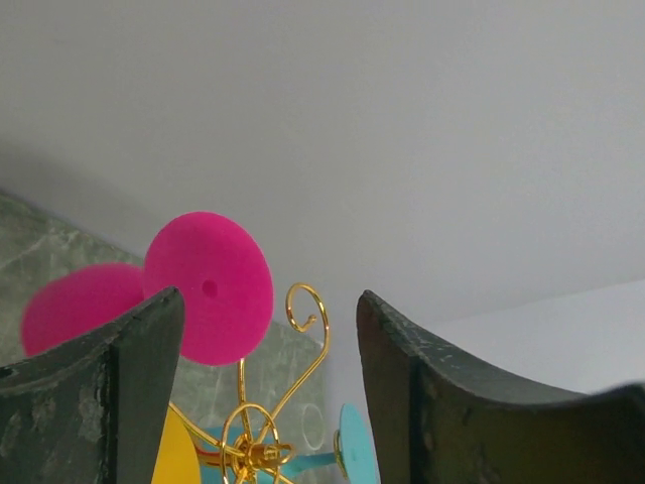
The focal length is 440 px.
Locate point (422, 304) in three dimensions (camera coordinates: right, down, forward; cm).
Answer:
(19.8, 12.4, 88.5)

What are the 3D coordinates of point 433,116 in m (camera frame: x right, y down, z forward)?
(0.110, -0.126, 0.446)

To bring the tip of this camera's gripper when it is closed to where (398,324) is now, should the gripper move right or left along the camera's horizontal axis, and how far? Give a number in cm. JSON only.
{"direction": "right", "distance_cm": 3.7}

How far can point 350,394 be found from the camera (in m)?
1.021

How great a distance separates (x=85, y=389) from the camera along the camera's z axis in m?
0.074

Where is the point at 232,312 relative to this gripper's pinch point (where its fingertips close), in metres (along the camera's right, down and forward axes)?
(-0.025, 0.015, 0.059)

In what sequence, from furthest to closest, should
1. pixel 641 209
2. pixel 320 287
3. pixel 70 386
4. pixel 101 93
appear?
1. pixel 320 287
2. pixel 641 209
3. pixel 101 93
4. pixel 70 386

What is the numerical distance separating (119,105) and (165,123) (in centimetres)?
4.5

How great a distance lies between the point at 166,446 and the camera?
15.6 centimetres

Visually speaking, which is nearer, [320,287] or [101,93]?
[101,93]

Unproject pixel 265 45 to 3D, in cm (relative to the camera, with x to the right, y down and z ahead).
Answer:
(-4.7, -16.2, 35.6)

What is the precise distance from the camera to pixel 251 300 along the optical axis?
215 millimetres

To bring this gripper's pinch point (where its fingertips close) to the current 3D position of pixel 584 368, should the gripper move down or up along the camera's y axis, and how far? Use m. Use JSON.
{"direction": "down", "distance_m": 0.215}

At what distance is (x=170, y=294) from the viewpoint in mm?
131

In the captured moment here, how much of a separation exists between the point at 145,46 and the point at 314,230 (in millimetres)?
334

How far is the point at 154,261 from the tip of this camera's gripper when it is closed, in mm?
78

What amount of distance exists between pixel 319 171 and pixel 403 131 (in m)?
0.103

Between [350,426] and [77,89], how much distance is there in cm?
36.9

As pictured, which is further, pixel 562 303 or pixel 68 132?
pixel 562 303

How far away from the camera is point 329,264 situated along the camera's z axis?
0.708 meters

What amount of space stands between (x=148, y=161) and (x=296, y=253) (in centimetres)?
27.5

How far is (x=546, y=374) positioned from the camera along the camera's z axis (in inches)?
33.79

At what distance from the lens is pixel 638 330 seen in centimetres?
81.8

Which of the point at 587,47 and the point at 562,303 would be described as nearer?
the point at 587,47

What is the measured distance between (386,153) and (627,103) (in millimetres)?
238

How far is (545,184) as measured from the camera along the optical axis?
1.848 feet

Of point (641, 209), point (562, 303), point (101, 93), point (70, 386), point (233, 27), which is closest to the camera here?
point (70, 386)
